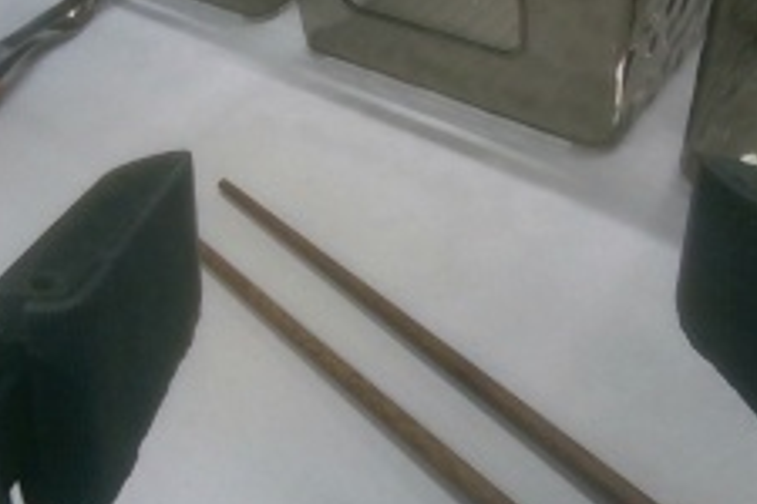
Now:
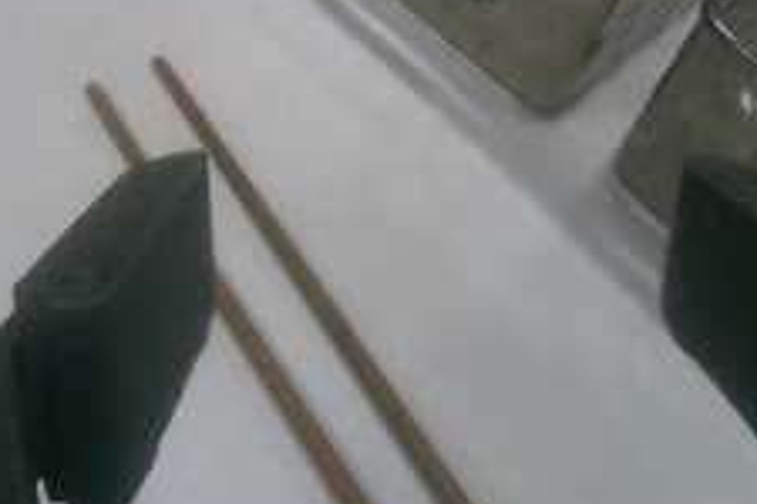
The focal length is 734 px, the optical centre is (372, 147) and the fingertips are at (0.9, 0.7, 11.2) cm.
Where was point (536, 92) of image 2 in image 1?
[586, 128]
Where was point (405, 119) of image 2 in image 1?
[468, 181]
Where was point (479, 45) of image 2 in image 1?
[520, 104]
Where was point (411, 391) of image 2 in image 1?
[554, 409]
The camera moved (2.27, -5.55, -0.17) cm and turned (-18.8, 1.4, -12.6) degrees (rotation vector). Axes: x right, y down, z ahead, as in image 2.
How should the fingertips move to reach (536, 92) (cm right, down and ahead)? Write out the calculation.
In image 1: (586, 128)
Lens distortion: small
Without the rotation = (586, 128) rotated by (18.8, -1.4, 12.6) degrees = (604, -72)
Disparity in y = -72 - 92 = -164 px
Pixels from centre = -72 - 147 = -219 px
Depth = (focal length * move down - pixels from centre * move ahead) / disparity = (734 * (-5.55) - (-219) * (-0.17)) / (-164) = (-4073.7 - 37.23) / (-164) = -4110.93 / (-164) = 25.1 cm
Right of the camera = (x - centre x) * depth / focal length = (536 - 372) * 25.1 / 734 = 5.6 cm
Down from the camera = (y - centre y) * depth / focal length = (92 - 147) * 25.1 / 734 = -1.9 cm
From the fingertips = (right, down, depth) - fingertips = (5.6, -1.9, 25.1) - (0.9, 0.7, 11.2) = (4.7, -2.6, 13.9) cm
Would the fingertips close on that exact spot? no
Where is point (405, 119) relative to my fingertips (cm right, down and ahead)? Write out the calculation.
In image 1: (468, 181)
Lens distortion: small
Without the rotation = (468, 181) rotated by (18.8, -1.4, 12.6) degrees = (470, -44)
Disparity in y = -44 - 119 = -163 px
Pixels from centre = -44 - 147 = -191 px
Depth = (focal length * move down - pixels from centre * move ahead) / disparity = (734 * (-5.55) - (-191) * (-0.17)) / (-163) = (-4073.7 - 32.47) / (-163) = -4106.17 / (-163) = 25.2 cm
Right of the camera = (x - centre x) * depth / focal length = (405 - 372) * 25.2 / 734 = 1.1 cm
Down from the camera = (y - centre y) * depth / focal length = (119 - 147) * 25.2 / 734 = -1.0 cm
From the fingertips = (right, down, depth) - fingertips = (1.1, -1.0, 25.2) - (0.9, 0.7, 11.2) = (0.2, -1.7, 14.0) cm
Would the fingertips close on that exact spot? no
